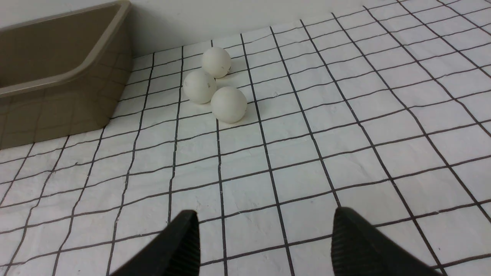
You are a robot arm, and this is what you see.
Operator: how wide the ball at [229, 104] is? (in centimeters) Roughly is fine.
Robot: Approx. 4 cm.
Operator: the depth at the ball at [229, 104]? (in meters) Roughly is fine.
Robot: Approx. 0.38 m.
